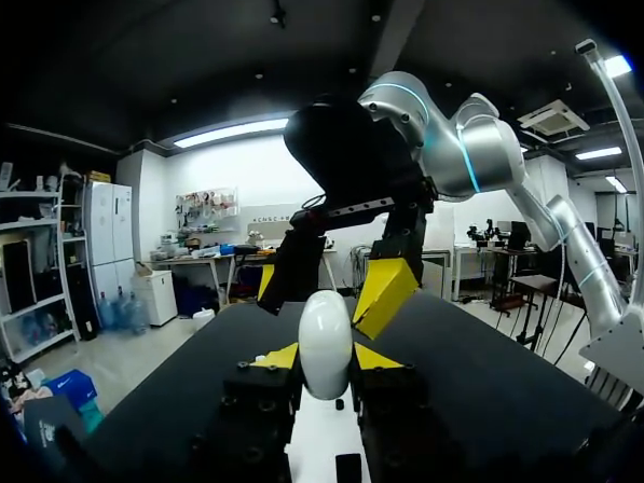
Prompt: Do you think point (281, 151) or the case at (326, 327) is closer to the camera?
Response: The case at (326, 327) sits closer.

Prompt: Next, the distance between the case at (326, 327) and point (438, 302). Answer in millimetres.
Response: Around 637 millimetres.

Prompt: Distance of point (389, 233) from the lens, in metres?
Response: Looks like 0.13 metres.

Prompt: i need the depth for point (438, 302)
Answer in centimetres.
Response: Around 61 centimetres.

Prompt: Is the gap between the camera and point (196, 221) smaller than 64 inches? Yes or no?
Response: No

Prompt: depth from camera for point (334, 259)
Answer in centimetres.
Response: 315 centimetres or so.

